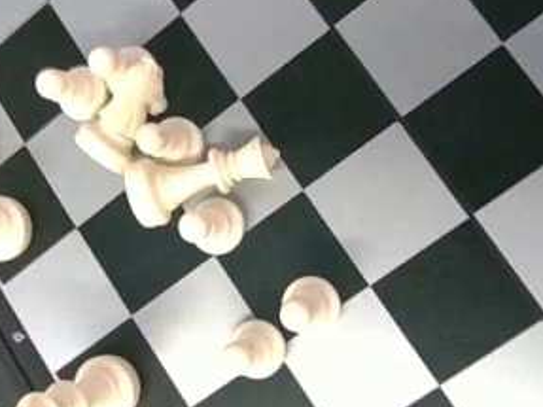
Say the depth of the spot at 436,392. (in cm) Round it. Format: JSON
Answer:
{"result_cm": 19}
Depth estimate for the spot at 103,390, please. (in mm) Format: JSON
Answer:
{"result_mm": 204}
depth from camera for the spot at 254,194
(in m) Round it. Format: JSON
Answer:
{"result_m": 0.21}
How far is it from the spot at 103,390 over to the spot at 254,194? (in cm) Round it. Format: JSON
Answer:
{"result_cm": 7}
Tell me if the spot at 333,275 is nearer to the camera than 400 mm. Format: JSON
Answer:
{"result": true}
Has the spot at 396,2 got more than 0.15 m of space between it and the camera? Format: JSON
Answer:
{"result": true}
